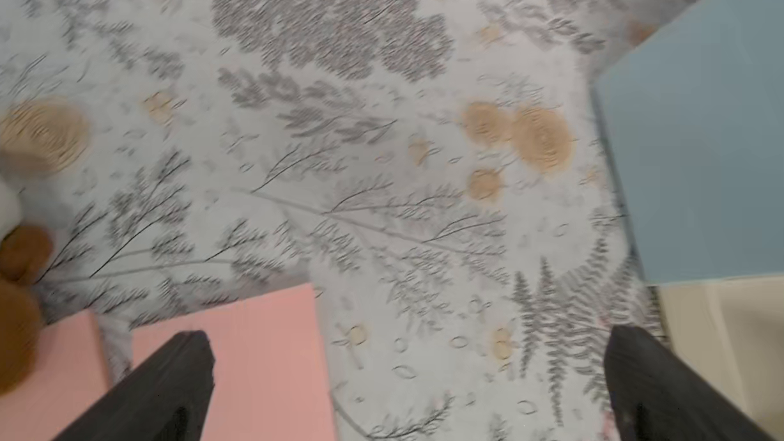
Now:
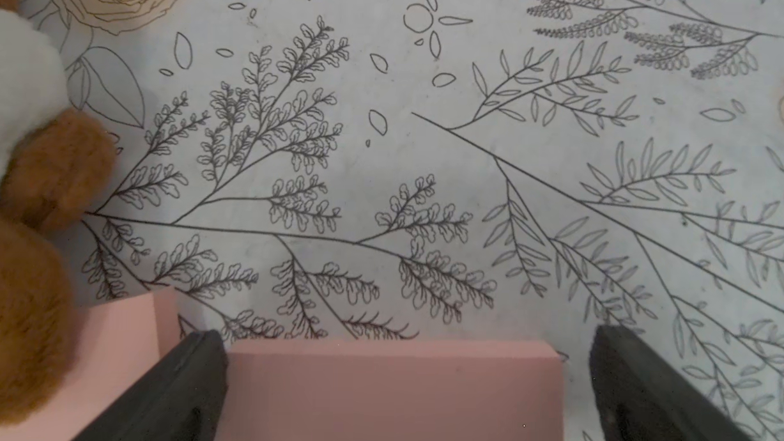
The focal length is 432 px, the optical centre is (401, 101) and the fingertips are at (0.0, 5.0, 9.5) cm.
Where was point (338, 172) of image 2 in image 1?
[191, 226]
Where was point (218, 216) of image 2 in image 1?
[120, 265]
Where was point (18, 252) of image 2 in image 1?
[11, 293]
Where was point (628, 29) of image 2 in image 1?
[336, 127]
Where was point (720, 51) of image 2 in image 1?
[379, 131]
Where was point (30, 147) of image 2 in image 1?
[7, 241]
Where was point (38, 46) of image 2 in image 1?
[3, 189]
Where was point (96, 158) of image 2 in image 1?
[45, 242]
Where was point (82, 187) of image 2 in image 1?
[38, 260]
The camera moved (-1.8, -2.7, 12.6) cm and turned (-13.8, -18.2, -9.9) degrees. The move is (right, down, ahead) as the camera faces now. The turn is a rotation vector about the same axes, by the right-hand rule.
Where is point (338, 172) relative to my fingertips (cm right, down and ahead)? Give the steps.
In image 1: (191, 226)
Lens distortion: small, but non-square pixels can throw off triangulation
Estimated depth: about 11.3 cm
Right of the camera: about -1.6 cm
Down from the camera: about 1.7 cm
Offset = (right, down, depth) - fingertips = (-1.6, 1.7, 11.3) - (0.0, 5.0, 9.5) = (-1.6, -3.3, 1.8) cm
Would closing now pinch that exact spot? no
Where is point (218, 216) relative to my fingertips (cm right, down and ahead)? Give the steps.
In image 1: (120, 265)
Lens distortion: small, but non-square pixels can throw off triangulation
Estimated depth: about 11.1 cm
Right of the camera: about -4.7 cm
Down from the camera: about 2.8 cm
Offset = (right, down, depth) - fingertips = (-4.7, 2.8, 11.1) - (0.0, 5.0, 9.5) = (-4.7, -2.2, 1.6) cm
Would closing now pinch that exact spot? no
